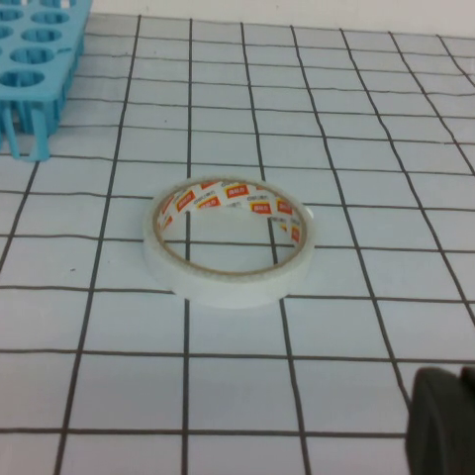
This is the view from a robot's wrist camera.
Set the gripper width for the tape roll: how wide is it? 8.8 cm
camera to the tape roll distance pls 28.8 cm
